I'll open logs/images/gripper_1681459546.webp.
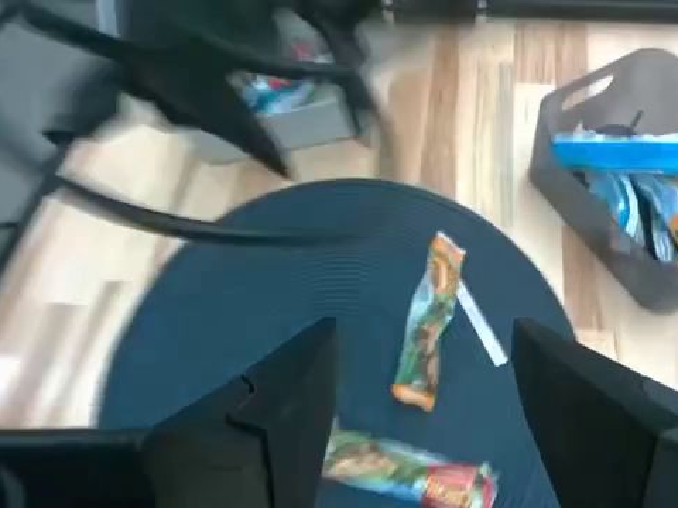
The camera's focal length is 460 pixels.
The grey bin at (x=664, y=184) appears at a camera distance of 35.1 centimetres.
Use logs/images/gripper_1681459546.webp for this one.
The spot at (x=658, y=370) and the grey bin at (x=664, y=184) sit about 15.1 centimetres from each other.
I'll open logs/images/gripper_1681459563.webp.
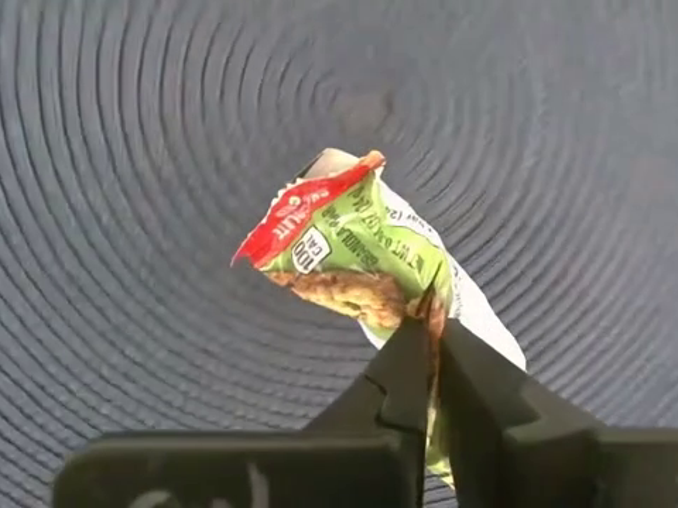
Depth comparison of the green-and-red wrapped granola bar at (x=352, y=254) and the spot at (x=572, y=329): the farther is the spot at (x=572, y=329).
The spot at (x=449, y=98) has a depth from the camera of 13.3 centimetres.
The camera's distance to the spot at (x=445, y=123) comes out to 13.4 centimetres.
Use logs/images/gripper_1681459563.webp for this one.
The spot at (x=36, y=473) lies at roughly 14.9 centimetres from the camera.
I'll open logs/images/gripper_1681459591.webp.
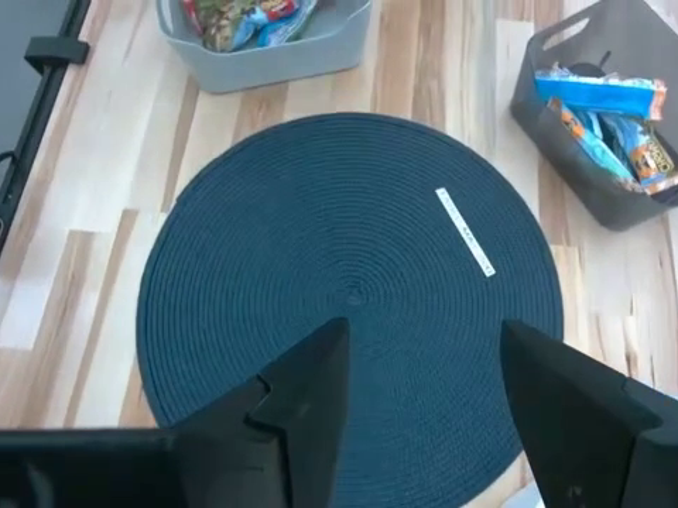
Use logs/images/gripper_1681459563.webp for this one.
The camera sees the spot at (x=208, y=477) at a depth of 3.7 centimetres.
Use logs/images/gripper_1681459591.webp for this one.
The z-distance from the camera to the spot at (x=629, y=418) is 5.7 centimetres.
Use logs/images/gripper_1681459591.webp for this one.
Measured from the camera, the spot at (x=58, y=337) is 41.8 centimetres away.
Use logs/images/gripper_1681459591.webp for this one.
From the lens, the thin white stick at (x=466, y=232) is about 42.9 centimetres away.
